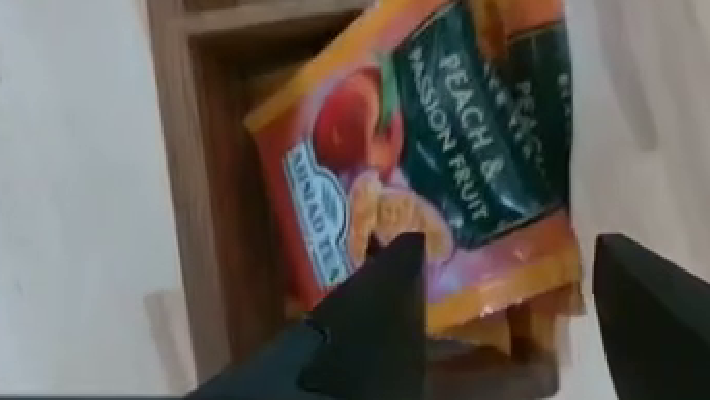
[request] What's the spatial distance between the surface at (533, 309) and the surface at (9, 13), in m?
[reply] 0.171 metres
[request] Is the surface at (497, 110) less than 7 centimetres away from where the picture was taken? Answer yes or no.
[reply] no
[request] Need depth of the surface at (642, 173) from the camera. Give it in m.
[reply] 0.177 metres
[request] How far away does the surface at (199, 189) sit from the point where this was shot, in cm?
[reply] 14.8 centimetres
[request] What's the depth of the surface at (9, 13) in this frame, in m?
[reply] 0.203 metres
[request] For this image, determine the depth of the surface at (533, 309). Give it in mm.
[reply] 125 millimetres
